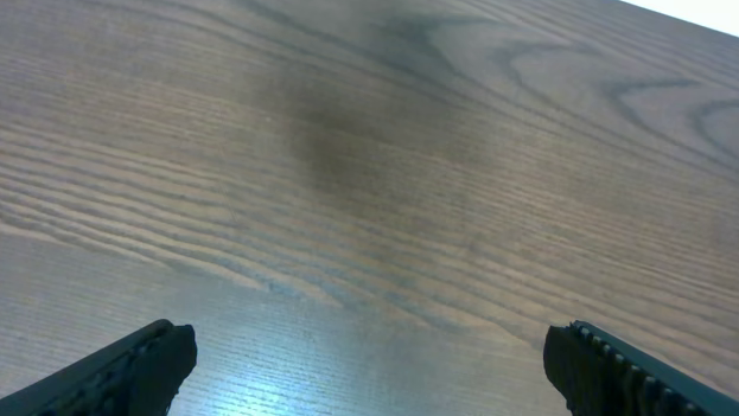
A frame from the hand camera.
Q1. Given point [615, 356] and point [260, 127], return the one farther from the camera. Answer in a sentence.
A1. The farther one is point [260, 127].

Q2. Given point [43, 236] and point [693, 103], return the one farther from the camera. Answer in a sentence.
A2. The farther one is point [693, 103].

Q3. Along the viewing direction, how far away is point [470, 194]? (in cm) A rough figure will do. Tell me briefly.
A3. 33 centimeters, roughly.

Q4. In this picture, how far from the camera is point [450, 147]? (in cm) A rough figure will do. Tell me briefly.
A4. Looks like 34 centimeters.

Q5. Point [450, 147] from point [43, 236], distance? (in cm) A rough figure will do. Answer in a sentence.
A5. It comes to 33 centimeters.

Q6. Can you estimate how far point [260, 127] is from point [466, 398]? (in cm) A rough figure will do. Tell me briefly.
A6. 28 centimeters or so.

Q7. Quick one: depth of point [466, 398]? (in cm) A rough figure will do. Tell me briefly.
A7. Close to 31 centimeters.

